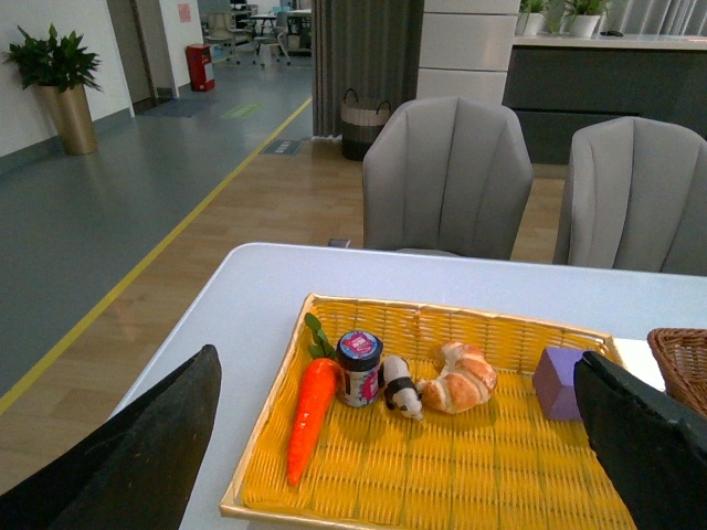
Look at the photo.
### What's the fingertip-to-target distance if the target is the yellow tray at (465, 487)?
Roughly 0.383 m.

